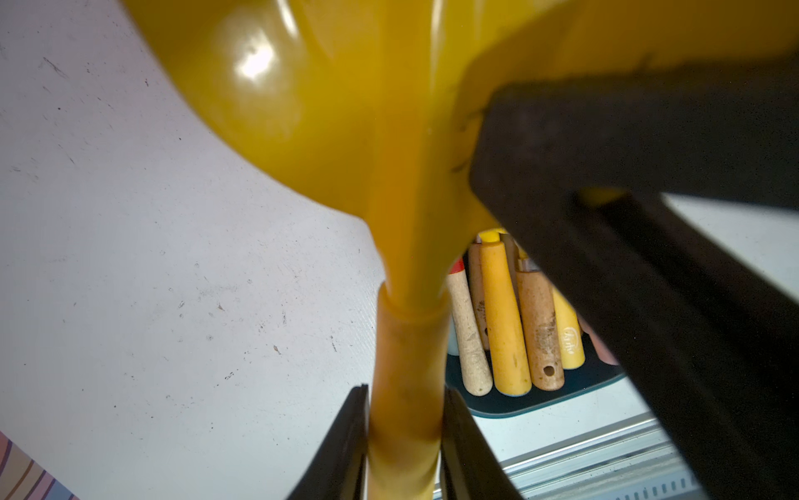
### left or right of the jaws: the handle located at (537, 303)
right

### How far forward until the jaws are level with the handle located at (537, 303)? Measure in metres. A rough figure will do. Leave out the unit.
0.09

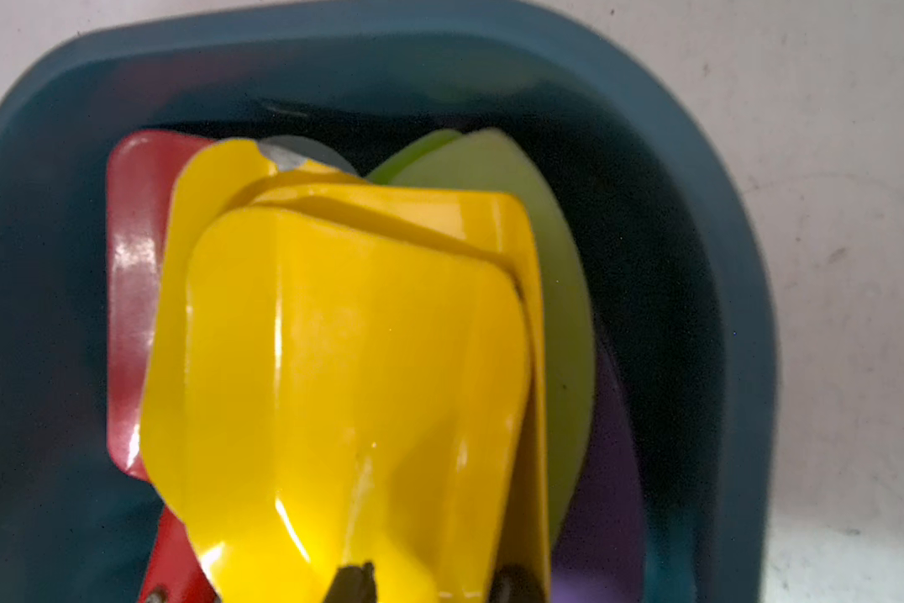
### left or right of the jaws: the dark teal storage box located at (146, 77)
left

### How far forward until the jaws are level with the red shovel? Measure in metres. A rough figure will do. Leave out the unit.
0.07

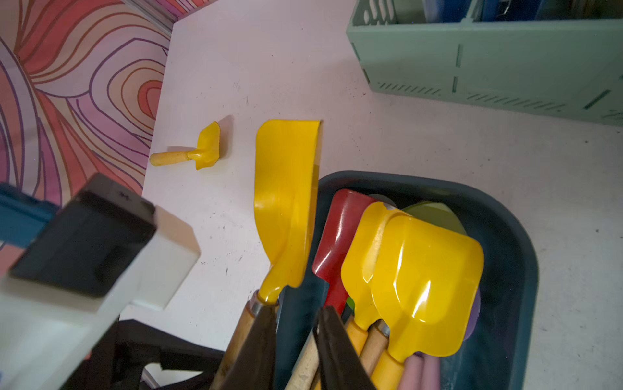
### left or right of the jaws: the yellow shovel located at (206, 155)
left

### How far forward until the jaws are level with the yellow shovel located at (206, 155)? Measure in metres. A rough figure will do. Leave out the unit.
0.31

